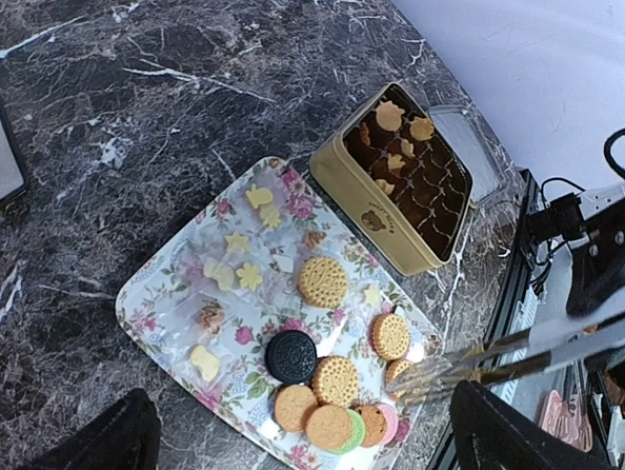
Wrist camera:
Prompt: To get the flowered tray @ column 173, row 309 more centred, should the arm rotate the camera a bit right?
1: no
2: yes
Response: 1

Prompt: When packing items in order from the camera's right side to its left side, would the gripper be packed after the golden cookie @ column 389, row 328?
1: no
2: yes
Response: 2

